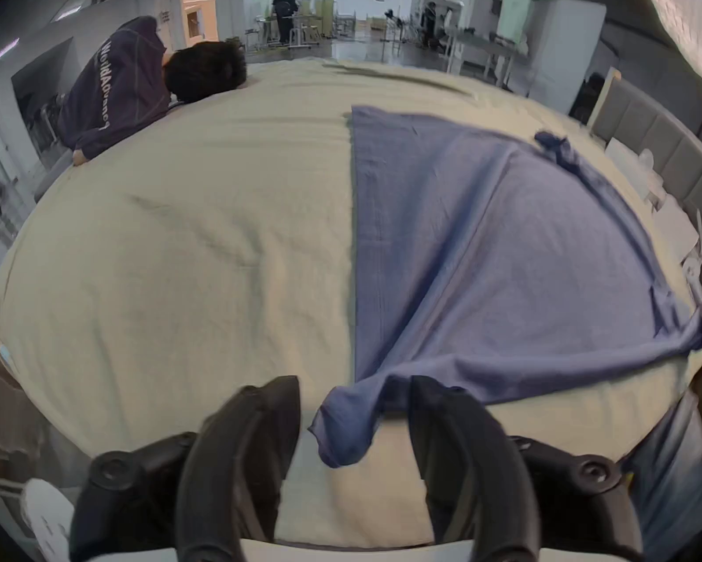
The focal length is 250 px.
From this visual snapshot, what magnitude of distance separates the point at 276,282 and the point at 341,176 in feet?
0.464

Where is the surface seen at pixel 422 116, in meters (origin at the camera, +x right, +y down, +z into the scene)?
(0.127, -0.294, 0.371)

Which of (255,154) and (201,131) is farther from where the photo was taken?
(201,131)

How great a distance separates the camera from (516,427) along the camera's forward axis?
13.8 cm

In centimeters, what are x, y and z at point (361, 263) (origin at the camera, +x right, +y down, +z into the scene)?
(0.8, -1.4, 19.6)

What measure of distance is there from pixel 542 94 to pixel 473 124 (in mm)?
3333

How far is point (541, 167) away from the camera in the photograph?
1.079 feet

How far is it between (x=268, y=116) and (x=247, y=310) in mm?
349

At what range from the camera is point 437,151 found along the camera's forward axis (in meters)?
0.301

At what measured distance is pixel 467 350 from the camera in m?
0.162

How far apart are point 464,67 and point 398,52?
1275 mm

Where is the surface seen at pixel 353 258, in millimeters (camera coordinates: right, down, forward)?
(2, -18, 198)

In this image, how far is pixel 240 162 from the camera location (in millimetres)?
266

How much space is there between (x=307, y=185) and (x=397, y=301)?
0.502ft

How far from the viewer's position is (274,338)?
0.161 metres

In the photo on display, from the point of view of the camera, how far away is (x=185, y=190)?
0.238 meters

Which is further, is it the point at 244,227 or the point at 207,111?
the point at 207,111

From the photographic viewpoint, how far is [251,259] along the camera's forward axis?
0.193 meters

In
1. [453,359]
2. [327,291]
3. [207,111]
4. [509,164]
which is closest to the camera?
[453,359]

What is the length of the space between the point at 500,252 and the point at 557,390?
14.0 centimetres

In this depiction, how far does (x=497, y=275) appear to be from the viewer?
7.76 inches

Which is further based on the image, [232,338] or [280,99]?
[280,99]

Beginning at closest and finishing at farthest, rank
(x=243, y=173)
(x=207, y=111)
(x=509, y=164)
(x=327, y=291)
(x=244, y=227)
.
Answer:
(x=327, y=291)
(x=244, y=227)
(x=243, y=173)
(x=509, y=164)
(x=207, y=111)
